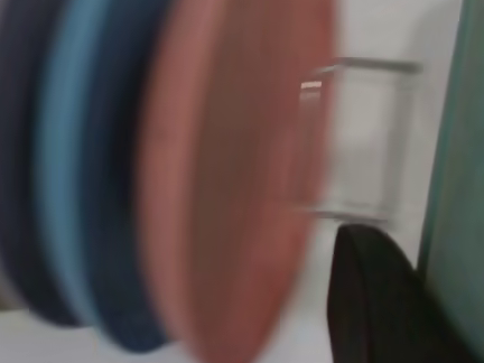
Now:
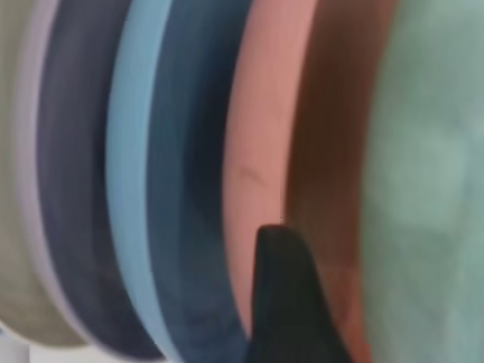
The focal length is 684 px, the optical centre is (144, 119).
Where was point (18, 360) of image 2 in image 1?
out of view
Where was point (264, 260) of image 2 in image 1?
on the gripper
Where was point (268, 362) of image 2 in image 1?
on the gripper
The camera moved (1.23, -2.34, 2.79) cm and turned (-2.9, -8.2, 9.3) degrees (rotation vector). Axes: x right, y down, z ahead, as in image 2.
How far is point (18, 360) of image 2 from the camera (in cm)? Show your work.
In image 1: out of view, so can't triangulate
Estimated depth ≈ 47.1 cm
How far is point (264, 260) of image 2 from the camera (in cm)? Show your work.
In image 1: it moves with the camera, so can't triangulate
Estimated depth ≈ 11.4 cm
